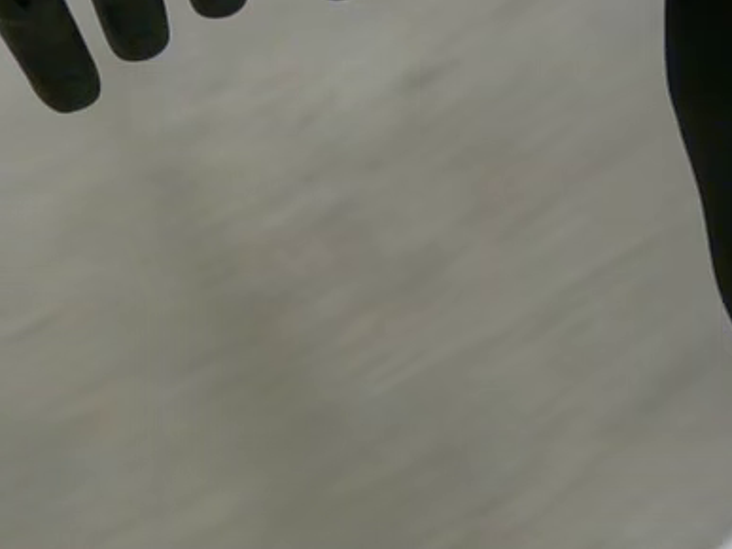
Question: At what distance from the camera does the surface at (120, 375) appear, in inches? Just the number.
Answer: 23.5

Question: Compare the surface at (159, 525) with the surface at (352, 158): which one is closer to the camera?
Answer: surface at (159, 525)

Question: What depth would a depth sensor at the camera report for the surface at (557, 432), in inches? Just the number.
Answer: 28.3

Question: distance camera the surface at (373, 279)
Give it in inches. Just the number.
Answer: 27.3

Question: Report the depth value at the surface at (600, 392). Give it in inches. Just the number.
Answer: 29.4

